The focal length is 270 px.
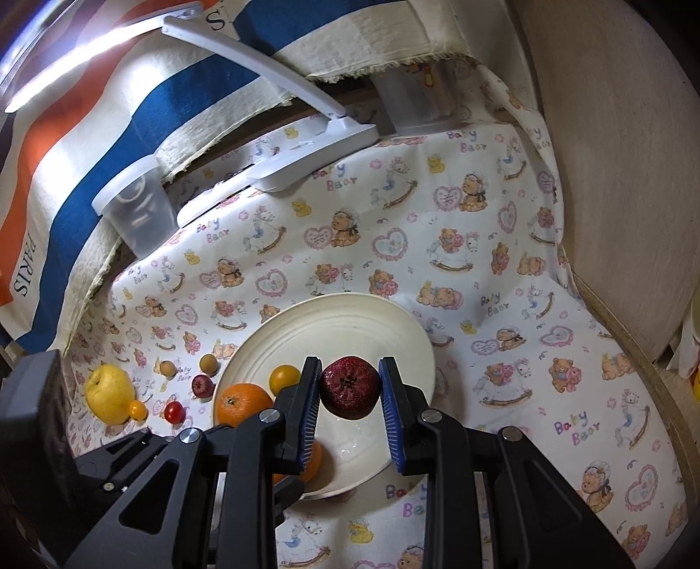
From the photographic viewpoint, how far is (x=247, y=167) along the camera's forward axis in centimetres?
28.6

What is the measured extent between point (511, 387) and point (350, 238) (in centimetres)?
20.0

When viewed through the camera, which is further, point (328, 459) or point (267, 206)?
point (267, 206)

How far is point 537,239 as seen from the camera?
251 mm

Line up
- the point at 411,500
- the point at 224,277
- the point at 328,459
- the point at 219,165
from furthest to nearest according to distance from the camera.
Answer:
1. the point at 219,165
2. the point at 224,277
3. the point at 328,459
4. the point at 411,500

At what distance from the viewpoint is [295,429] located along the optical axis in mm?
76

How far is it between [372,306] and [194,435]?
0.661 ft

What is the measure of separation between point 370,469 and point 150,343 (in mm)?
374

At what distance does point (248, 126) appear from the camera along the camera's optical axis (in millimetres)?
287

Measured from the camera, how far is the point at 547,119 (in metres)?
0.17

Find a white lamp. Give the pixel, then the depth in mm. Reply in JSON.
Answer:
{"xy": [309, 147], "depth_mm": 222}

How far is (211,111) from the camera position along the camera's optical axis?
9.11 inches

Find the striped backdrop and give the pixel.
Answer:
(131,109)

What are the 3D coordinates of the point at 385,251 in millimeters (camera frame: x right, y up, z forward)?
(36, 45, 270)

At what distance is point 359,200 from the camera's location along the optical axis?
0.783ft

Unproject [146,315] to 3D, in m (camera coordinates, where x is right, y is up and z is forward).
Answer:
(-0.286, -0.028, 0.298)

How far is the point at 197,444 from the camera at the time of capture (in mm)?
63

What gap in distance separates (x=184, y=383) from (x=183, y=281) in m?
0.13

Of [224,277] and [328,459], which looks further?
[224,277]
